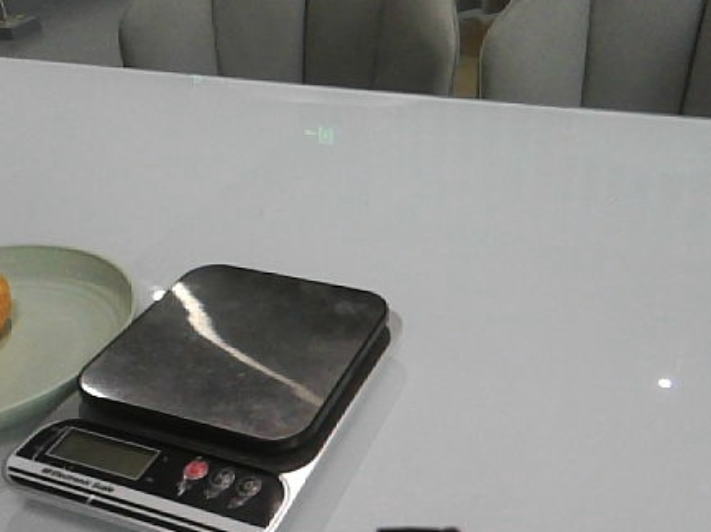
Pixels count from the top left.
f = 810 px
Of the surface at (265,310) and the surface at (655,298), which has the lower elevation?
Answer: The surface at (655,298)
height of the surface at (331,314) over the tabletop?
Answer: 4.1 cm
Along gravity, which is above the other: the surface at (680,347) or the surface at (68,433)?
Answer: The surface at (68,433)
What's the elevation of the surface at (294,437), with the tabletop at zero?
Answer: 3.9 cm
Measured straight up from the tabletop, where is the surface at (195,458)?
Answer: 2.7 cm
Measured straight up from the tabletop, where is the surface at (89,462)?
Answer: 2.6 cm
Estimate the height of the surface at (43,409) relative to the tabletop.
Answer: 1.9 cm
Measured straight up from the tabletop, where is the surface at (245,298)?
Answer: 4.0 cm
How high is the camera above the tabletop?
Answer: 29.9 cm
